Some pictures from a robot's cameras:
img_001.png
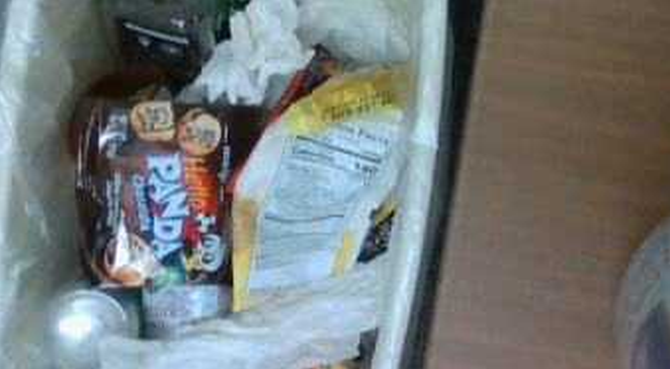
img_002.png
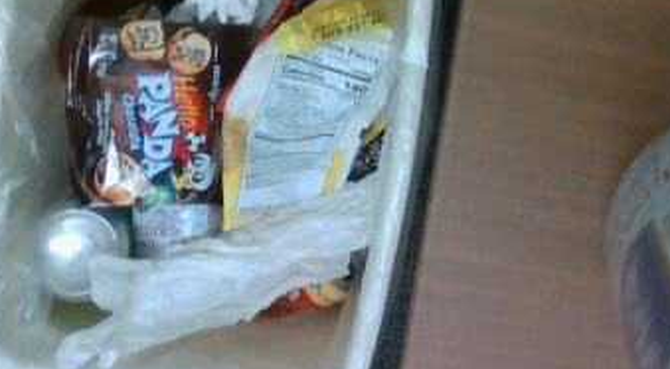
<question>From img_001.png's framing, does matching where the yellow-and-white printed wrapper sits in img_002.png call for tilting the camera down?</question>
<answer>Yes</answer>
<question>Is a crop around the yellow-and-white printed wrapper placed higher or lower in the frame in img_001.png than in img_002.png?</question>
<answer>Lower</answer>
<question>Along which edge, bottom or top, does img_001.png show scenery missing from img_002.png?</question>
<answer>Top</answer>
